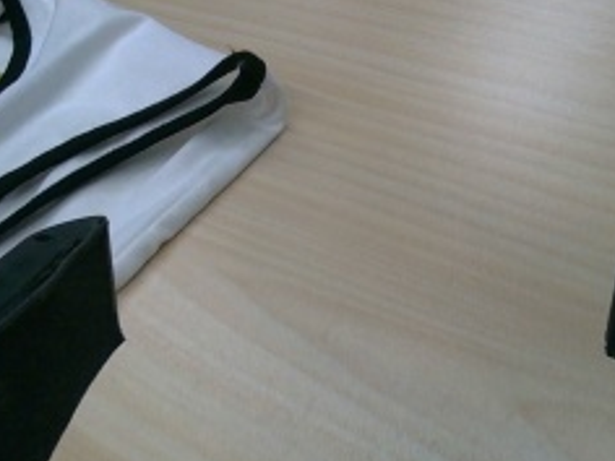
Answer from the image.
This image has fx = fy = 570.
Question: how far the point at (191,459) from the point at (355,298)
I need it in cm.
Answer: Close to 6.6 centimetres.

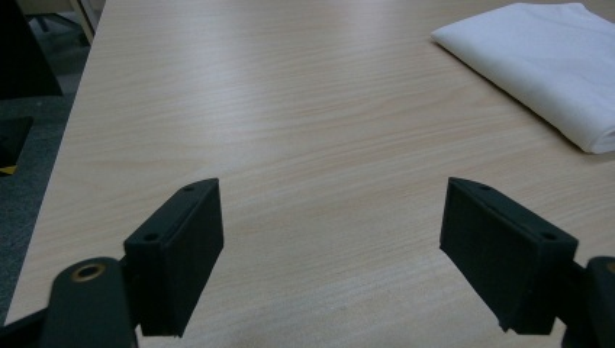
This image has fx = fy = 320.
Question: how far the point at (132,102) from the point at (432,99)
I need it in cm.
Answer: Close to 22.6 centimetres.

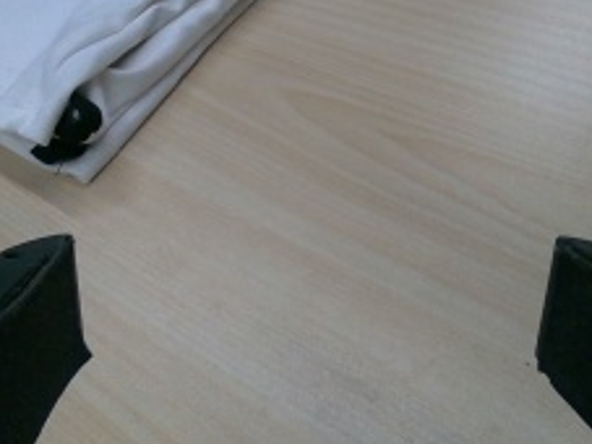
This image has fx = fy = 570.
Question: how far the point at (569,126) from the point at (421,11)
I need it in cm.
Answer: Close to 9.4 centimetres.

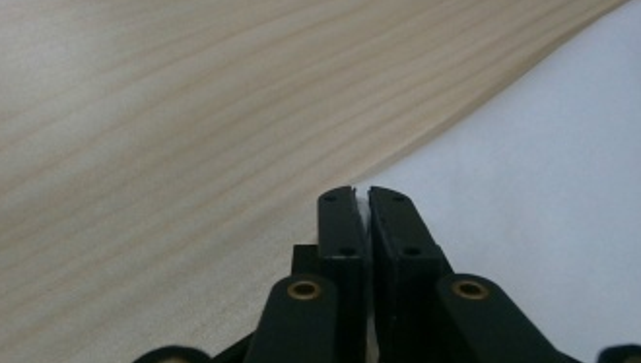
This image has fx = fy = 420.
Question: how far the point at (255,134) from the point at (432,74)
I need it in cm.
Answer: Close to 7.7 centimetres.

